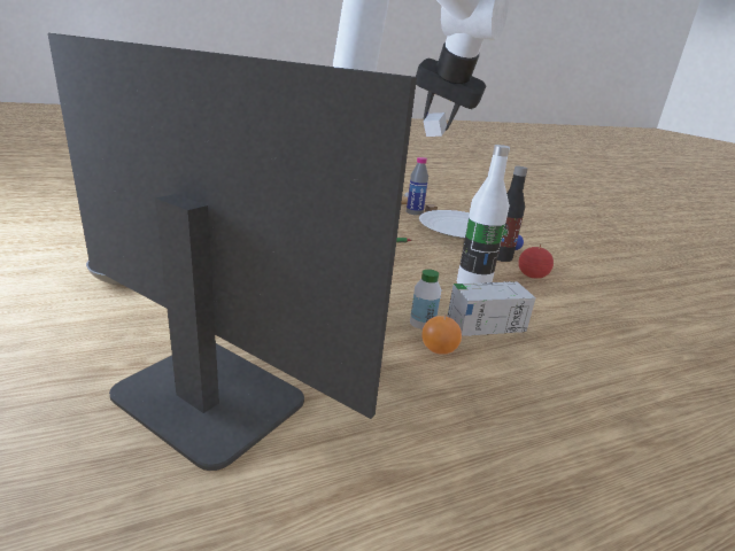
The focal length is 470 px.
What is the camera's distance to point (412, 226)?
1.361 m

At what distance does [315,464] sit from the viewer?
55.3 cm

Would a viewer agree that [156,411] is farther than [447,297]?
No

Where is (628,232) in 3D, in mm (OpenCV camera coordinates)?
(835, -138, 1498)

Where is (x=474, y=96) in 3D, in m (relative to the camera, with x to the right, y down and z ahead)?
(0.216, -0.358, 0.941)

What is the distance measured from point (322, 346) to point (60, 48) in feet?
1.590

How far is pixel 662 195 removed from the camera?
6.646 feet

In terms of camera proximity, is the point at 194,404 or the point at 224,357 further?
the point at 224,357

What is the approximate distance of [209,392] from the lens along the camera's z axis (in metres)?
0.595

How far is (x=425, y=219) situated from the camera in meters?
1.379

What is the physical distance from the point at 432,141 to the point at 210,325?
2465mm

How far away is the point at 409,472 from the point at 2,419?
49.8cm

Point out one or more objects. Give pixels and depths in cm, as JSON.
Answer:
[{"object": "bottle", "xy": [418, 188], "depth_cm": 142.6}, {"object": "box", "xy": [490, 308], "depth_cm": 82.8}]

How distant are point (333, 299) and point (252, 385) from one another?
28.1 centimetres

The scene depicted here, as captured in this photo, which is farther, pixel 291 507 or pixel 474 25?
pixel 474 25

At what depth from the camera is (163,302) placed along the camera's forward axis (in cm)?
61.9

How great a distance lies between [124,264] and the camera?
645 mm

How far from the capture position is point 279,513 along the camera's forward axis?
1.610 feet
